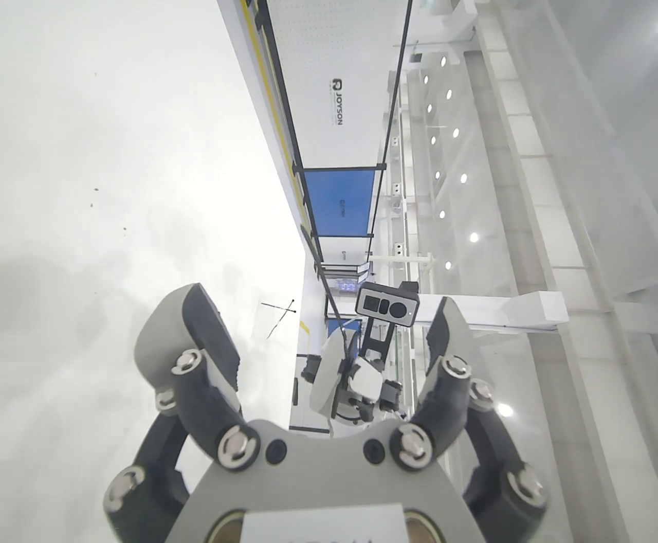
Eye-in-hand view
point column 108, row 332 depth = 6.4 inches
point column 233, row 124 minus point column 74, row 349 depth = 6.1 inches
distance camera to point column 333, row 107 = 57.9 inches
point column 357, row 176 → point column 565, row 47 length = 125.9 inches
